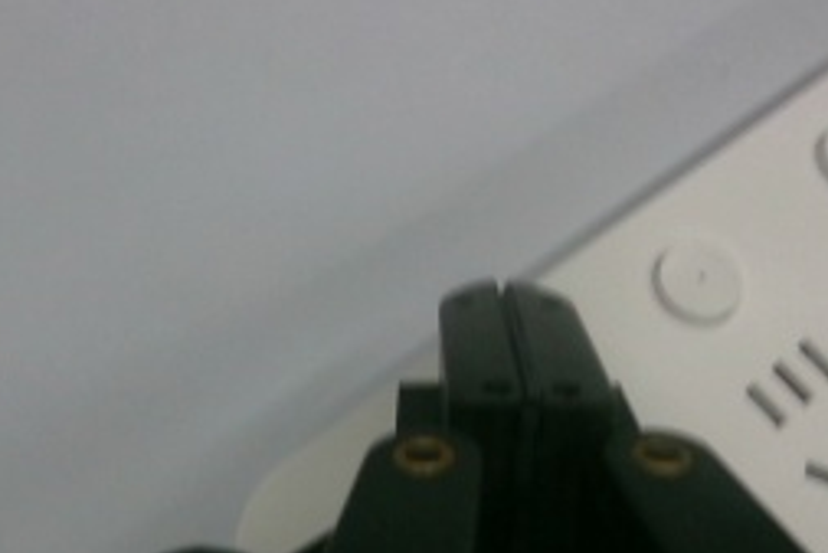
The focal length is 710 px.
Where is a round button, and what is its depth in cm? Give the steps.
Position in the image: (695, 269)
Edge pixels: (656, 283), (741, 283)
Size in the image = 741 - 656 = 85 px
True size ~ 1.5 cm
Distance = focal length * true size / size in the image = 710 * 1.5 / 85 = 12.5 cm
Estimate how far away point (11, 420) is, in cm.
13.9
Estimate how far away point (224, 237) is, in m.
0.154
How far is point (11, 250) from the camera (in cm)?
15.1
